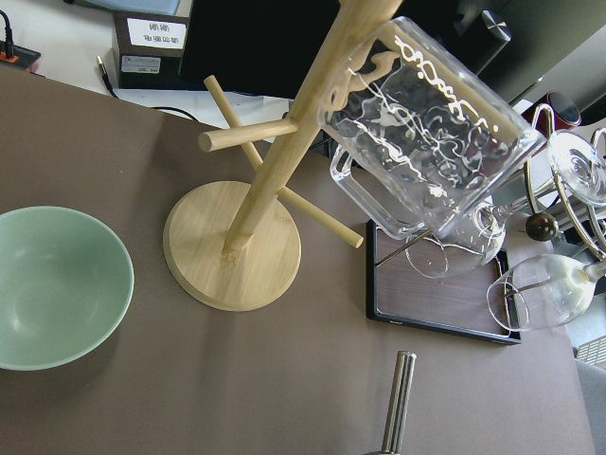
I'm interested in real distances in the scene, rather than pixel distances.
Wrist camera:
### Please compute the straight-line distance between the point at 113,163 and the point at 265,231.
Close to 7.0 in.

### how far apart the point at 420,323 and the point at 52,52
Somewhere around 24.2 in.

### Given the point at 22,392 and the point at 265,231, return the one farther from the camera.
The point at 265,231 is more distant.

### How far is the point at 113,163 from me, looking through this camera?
Looks like 18.5 in.

